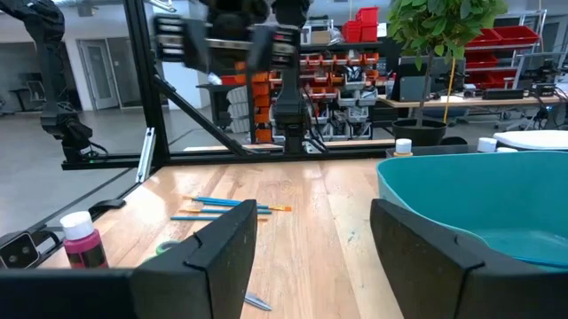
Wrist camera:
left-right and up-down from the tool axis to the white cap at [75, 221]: left: 20.0 centimeters / down: 8.6 centimeters
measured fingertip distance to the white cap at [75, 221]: 25.2 centimeters
